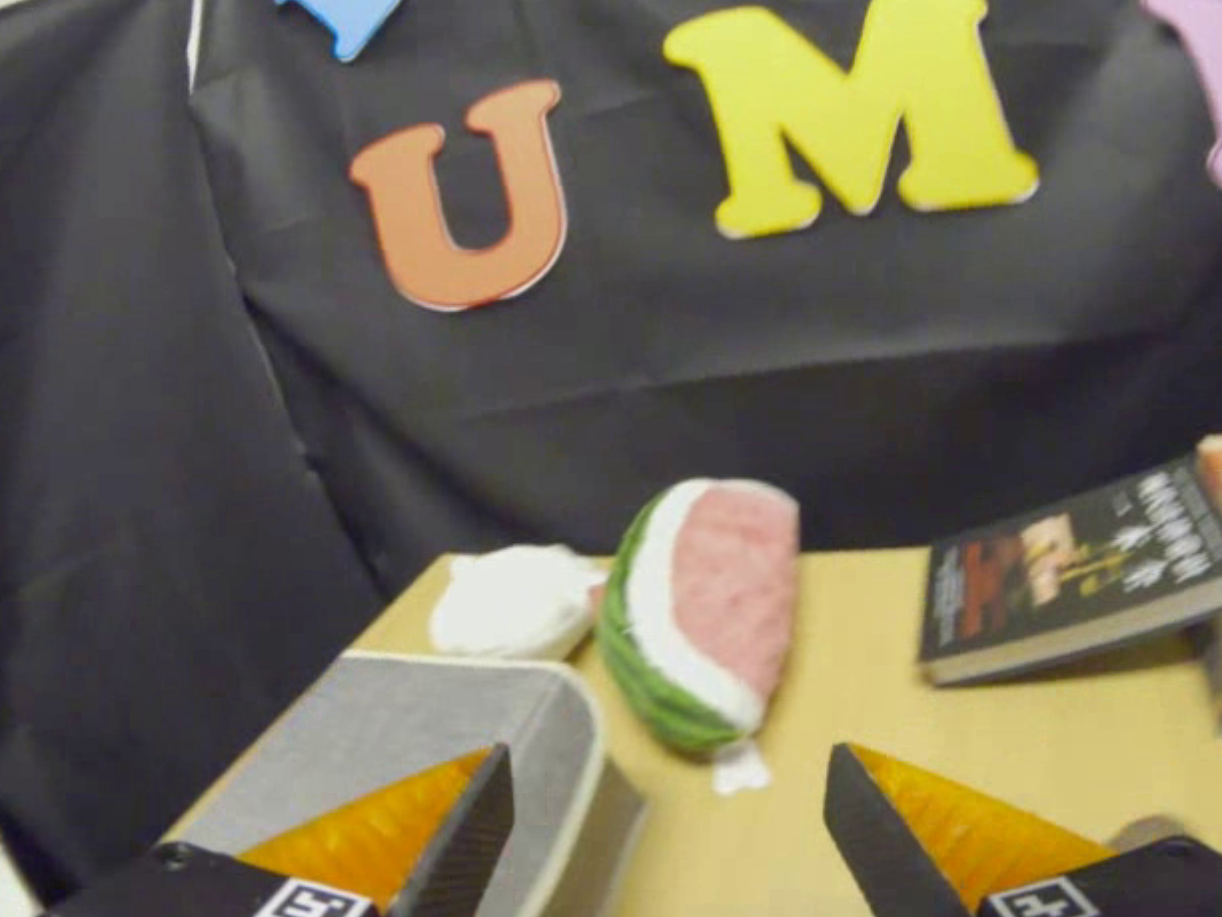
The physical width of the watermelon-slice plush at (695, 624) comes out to 14.0 cm.
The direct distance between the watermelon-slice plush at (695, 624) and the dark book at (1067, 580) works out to 28.3 cm.
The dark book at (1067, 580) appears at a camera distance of 42.2 cm.
